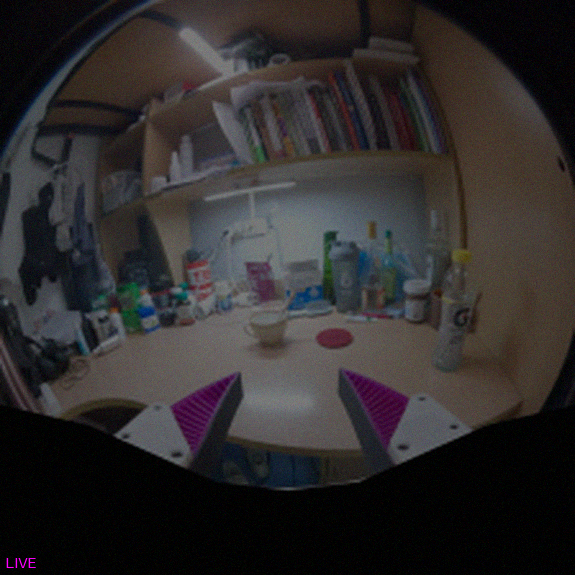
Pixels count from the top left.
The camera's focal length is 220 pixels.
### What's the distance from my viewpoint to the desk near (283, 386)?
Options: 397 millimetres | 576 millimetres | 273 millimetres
397 millimetres

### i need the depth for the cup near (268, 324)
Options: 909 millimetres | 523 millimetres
523 millimetres

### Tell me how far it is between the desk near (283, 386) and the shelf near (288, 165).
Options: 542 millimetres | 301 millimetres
542 millimetres

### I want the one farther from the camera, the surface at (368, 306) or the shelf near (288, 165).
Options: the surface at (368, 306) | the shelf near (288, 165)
the surface at (368, 306)

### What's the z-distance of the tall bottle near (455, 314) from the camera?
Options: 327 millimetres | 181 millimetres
327 millimetres

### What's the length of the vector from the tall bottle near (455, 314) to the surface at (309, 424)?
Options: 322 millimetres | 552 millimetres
322 millimetres

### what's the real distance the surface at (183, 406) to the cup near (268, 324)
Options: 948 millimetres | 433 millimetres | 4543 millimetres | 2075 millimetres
433 millimetres

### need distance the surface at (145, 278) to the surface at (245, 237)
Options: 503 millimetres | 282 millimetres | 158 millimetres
503 millimetres

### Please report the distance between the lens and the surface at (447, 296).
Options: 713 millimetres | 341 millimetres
341 millimetres

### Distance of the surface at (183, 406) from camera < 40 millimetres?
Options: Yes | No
No

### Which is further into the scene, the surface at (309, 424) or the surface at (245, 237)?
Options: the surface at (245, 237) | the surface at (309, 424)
the surface at (245, 237)

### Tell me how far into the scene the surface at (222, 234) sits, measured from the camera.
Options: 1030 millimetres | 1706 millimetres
1030 millimetres

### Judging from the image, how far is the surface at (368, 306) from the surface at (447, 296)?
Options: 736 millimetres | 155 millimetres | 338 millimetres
338 millimetres

